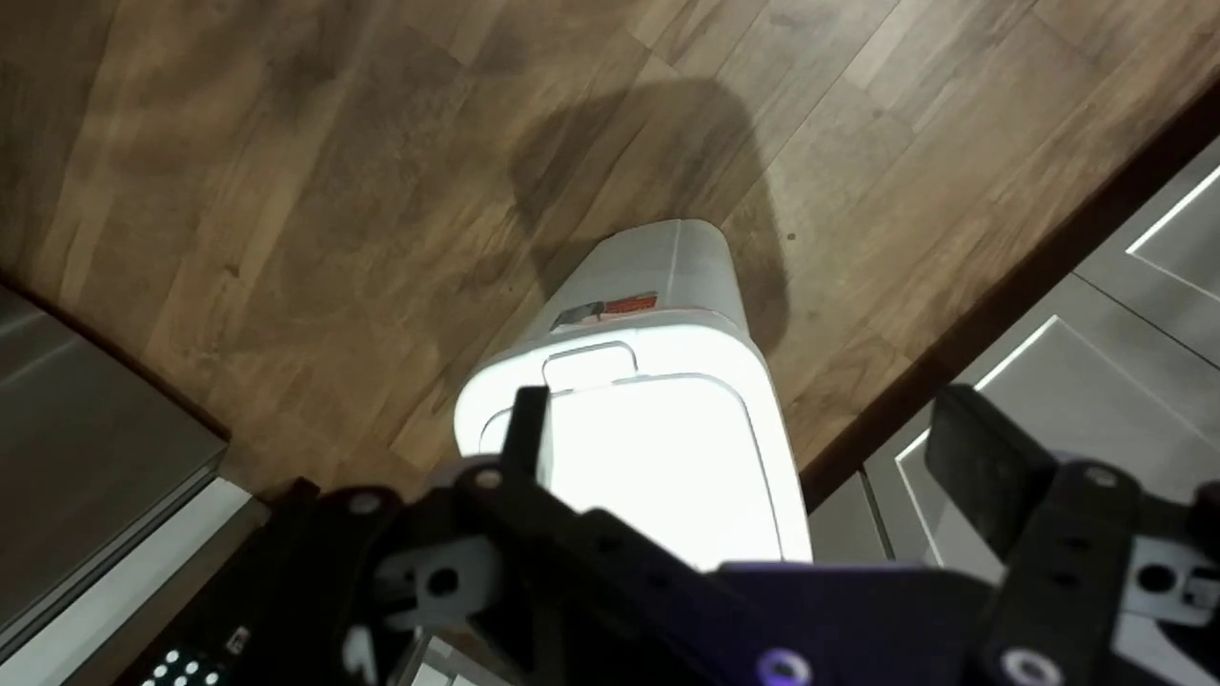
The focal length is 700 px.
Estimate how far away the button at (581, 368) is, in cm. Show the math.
True size ≈ 8.7 cm
Edges: (543, 377), (634, 357)
Apparent size = √((634 - 543)² + (377 - 357)²) = 93 px
Distance = focal length × true size / apparent size = 700 × 8.7 / 93 = 65.5 cm
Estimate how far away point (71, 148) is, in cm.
123.9
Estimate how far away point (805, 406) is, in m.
1.26
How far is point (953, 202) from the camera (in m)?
1.09
